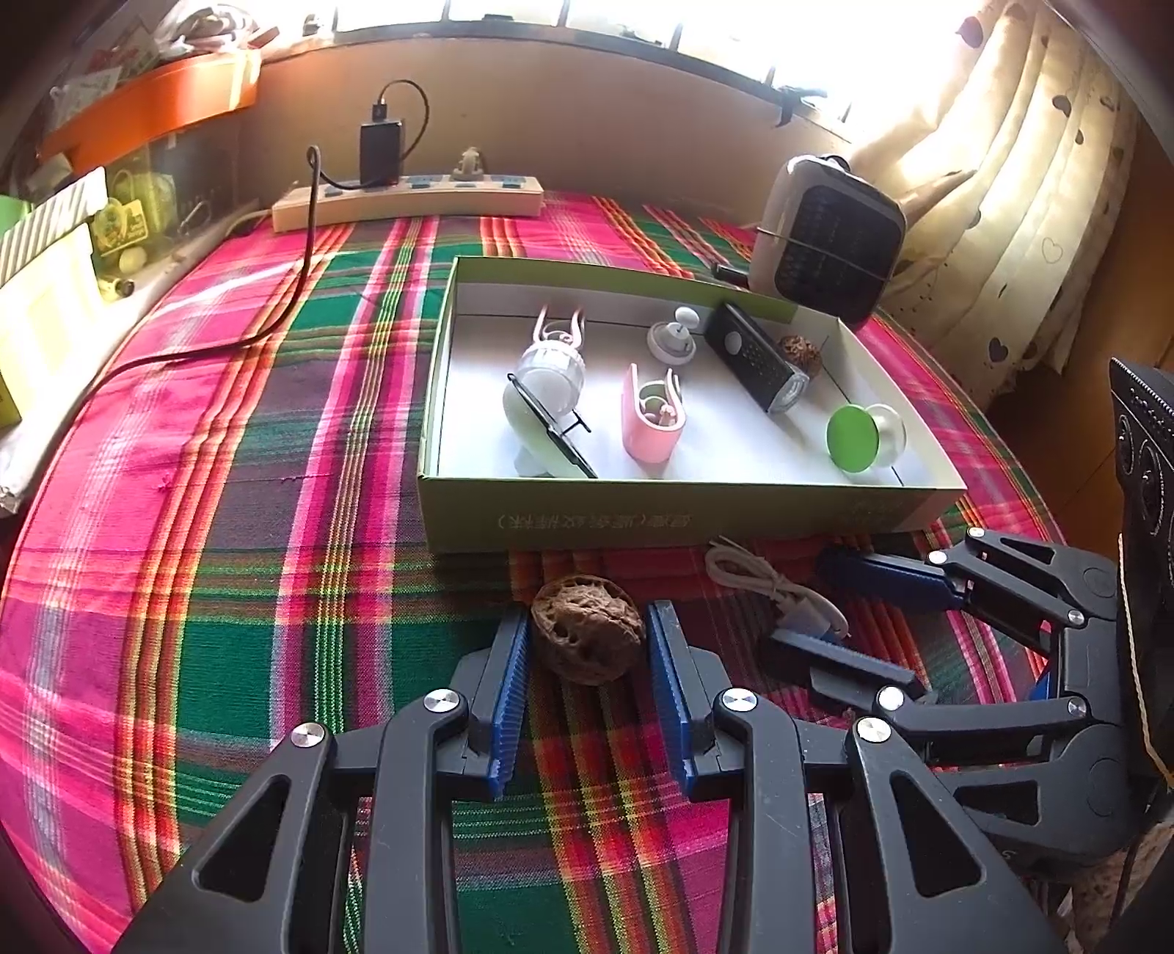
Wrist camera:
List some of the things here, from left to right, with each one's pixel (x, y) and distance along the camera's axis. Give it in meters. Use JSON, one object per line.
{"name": "black power adapter", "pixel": [380, 147], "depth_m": 0.274}
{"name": "power strip", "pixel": [430, 194], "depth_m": 0.310}
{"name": "pink plastic holder", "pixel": [653, 414], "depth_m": 0.182}
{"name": "white suction cup", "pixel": [673, 343], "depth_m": 0.210}
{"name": "white charging cable", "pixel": [730, 565], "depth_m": 0.151}
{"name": "green cardboard box", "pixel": [734, 471], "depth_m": 0.183}
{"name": "black remote control", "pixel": [756, 362], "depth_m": 0.213}
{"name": "green and white knob", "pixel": [859, 439], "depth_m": 0.186}

